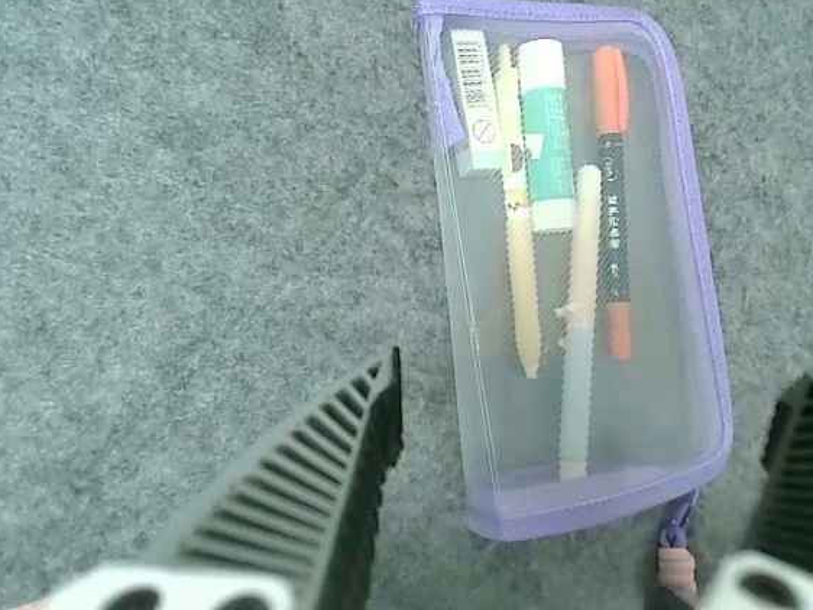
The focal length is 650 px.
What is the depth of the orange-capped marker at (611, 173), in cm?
29.9
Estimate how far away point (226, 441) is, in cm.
24.5
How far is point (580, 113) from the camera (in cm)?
29.7
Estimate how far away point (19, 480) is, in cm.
22.5
